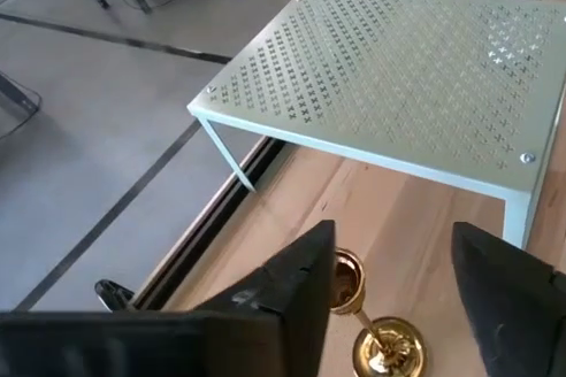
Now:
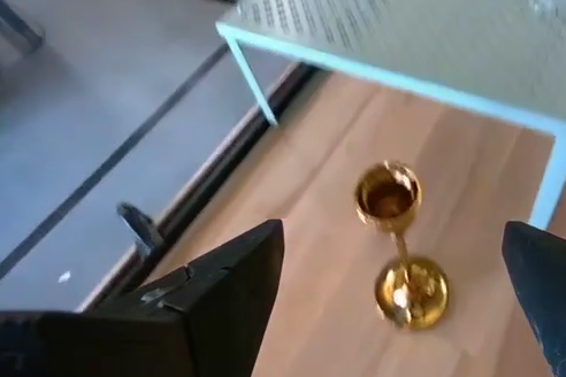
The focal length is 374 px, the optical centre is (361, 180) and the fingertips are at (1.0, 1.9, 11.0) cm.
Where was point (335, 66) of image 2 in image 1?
[297, 141]
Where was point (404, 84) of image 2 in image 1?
[361, 157]
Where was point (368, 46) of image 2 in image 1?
[328, 121]
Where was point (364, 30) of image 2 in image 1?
[323, 106]
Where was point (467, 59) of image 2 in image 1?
[418, 130]
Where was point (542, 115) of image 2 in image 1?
[489, 183]
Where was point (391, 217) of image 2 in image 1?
[345, 298]
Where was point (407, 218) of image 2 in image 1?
[361, 297]
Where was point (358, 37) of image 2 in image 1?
[319, 112]
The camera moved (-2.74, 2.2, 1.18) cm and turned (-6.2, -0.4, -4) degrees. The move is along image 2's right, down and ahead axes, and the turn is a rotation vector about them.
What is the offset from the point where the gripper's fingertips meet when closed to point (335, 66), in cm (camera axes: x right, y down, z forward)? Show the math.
Same point in image 1: (297, 141)
Lens distortion: small
Corrected for the turn = (297, 141) rotated by (6.2, 0.4, 4) degrees = (303, 95)
Disparity in x = 303 − 335 = -32 px
Pixels from centre = 303 − 361 = -58 px
Depth = (focal length × move right − pixels from centre × move ahead) / disparity = (374 × (-2.74) − (-58) × 1.18) / (-32) = (-1024.76 − (-68.44)) / (-32) = -956.32 / (-32) = 29.9 cm
Right of the camera = (x − centre x) × depth / focal length = (335 − 361) × 29.9 / 374 = -2.1 cm
Down from the camera = (y − centre y) × depth / focal length = (66 − 180) × 29.9 / 374 = -9.1 cm
Offset = (right, down, depth) − fingertips = (-2.1, -9.1, 29.9) − (1.0, 1.9, 11.0) = (-3.1, -11.0, 18.9) cm
Between the fingers? no
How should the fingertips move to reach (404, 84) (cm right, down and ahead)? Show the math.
Same point in image 1: (361, 157)
Lens distortion: small
Corrected for the turn = (361, 157) rotated by (6.2, 0.4, 4) degrees = (367, 116)
Disparity in x = 367 − 404 = -37 px
Pixels from centre = 367 − 361 = 6 px
Depth = (focal length × move right − pixels from centre × move ahead) / disparity = (374 × (-2.74) − 6 × 1.18) / (-37) = (-1024.76 − 7.08) / (-37) = -1031.84 / (-37) = 27.9 cm
Right of the camera = (x − centre x) × depth / focal length = (404 − 361) × 27.9 / 374 = 3.2 cm
Down from the camera = (y − centre y) × depth / focal length = (84 − 180) × 27.9 / 374 = -7.2 cm
Offset = (right, down, depth) − fingertips = (3.2, -7.2, 27.9) − (1.0, 1.9, 11.0) = (2.2, -9.1, 16.9) cm
Between the fingers? no
